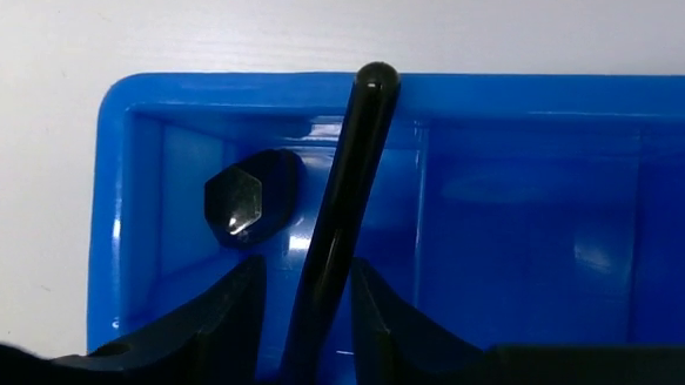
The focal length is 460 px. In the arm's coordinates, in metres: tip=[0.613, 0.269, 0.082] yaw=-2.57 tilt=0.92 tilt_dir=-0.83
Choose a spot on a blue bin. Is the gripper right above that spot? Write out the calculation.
Blue bin: at (526, 221)
Going straight down, the gripper lands at: (306, 265)
Error right in the image ≈ 0.077 m
Error up in the image ≈ 0.015 m
Image right, in the arm's axes = (cos(yaw), sin(yaw)) = (cos(-2.57), sin(-2.57)) = (-0.841, -0.541)
Image up, in the arm's axes = (-sin(yaw), cos(yaw)) = (0.541, -0.841)
Move = error right · image right + error up · image up = 0.077 · (-0.841, -0.541) + 0.015 · (0.541, -0.841) = (-0.057, -0.054) m
New position = tip + move = (0.613, 0.269) + (-0.057, -0.054) = (0.556, 0.215) m
Distance to move = √((-0.057)² + (-0.054)²) = 0.079 m
Lined up (within 0.02 m)? 0.079 ≥ 0.02, so no
